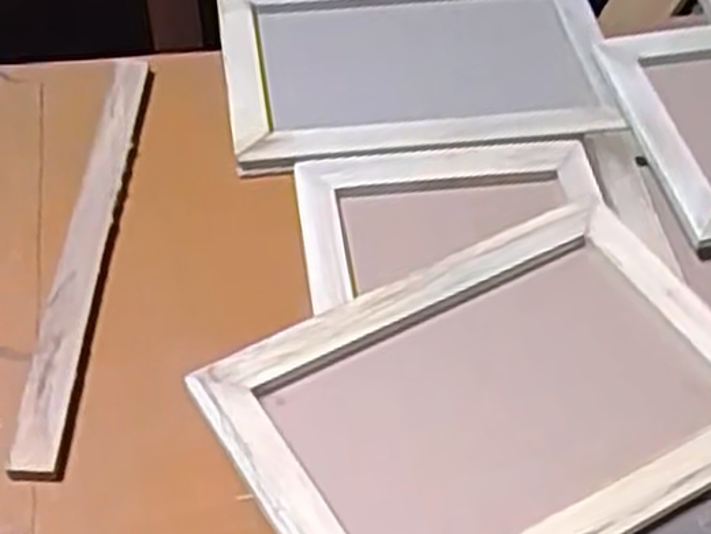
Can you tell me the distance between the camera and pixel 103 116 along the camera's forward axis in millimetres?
782

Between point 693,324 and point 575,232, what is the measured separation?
3.71 inches

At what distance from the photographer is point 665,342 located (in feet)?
2.129

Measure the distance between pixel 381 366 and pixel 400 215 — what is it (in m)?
0.142

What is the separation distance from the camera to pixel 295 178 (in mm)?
750

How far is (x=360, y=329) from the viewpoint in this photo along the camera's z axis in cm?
64.0

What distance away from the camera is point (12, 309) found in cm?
66.7

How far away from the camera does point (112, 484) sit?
0.617 m

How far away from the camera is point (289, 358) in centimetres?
62.6

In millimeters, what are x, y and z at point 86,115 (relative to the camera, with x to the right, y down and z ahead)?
(-193, -108, 787)

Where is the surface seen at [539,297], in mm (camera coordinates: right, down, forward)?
(116, 19, 669)

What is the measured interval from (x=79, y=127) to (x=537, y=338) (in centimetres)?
36.1

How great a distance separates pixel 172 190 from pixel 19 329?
0.152 meters

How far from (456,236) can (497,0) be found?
0.854 ft

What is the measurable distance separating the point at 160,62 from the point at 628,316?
0.403 m

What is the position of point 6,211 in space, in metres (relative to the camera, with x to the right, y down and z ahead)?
(-0.235, -0.037, 0.731)

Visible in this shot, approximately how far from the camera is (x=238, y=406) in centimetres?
60.3

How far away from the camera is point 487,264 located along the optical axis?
67.1 cm
